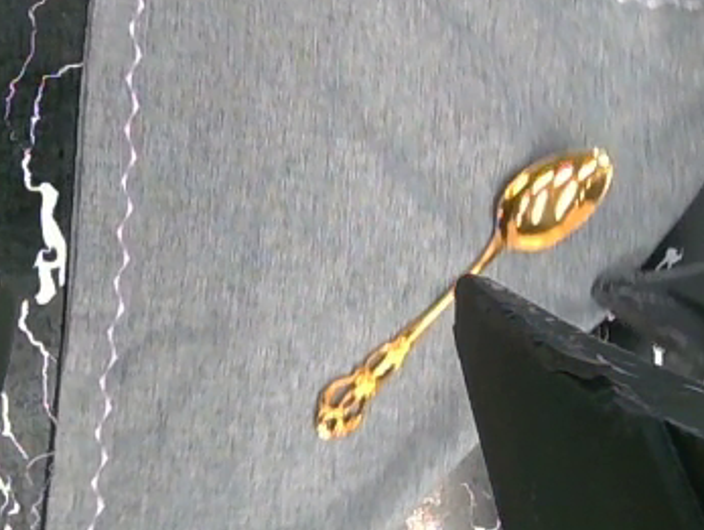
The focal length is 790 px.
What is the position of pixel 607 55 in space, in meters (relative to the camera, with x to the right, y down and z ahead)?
(0.144, -0.119, 0.460)

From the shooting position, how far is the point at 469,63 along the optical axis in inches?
16.61

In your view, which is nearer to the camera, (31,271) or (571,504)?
(571,504)

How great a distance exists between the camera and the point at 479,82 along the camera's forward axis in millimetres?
425

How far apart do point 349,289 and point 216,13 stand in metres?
0.15

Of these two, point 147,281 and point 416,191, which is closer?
point 147,281

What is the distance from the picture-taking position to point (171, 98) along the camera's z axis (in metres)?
0.35

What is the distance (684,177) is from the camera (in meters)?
0.49

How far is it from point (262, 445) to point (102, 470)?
0.07 m

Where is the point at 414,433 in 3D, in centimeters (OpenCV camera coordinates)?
(3.0, 8.4, 41.6)

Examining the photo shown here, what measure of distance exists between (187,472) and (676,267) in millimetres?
308

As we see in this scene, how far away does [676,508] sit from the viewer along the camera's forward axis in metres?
0.08

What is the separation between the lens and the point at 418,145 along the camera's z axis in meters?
0.41

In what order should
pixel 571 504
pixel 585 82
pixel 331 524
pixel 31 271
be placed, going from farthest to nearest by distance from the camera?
pixel 585 82 → pixel 331 524 → pixel 31 271 → pixel 571 504

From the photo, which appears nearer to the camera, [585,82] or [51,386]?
[51,386]

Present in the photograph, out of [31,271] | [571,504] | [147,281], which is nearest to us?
[571,504]

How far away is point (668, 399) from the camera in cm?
9.3

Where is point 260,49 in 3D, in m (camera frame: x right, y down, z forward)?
(-0.044, -0.104, 0.372)

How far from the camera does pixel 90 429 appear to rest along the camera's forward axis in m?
0.34

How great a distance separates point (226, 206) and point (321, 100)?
72 millimetres

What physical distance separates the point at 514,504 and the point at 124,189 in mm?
265

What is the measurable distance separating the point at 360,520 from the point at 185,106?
21.9cm

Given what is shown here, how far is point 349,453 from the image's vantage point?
0.40 meters
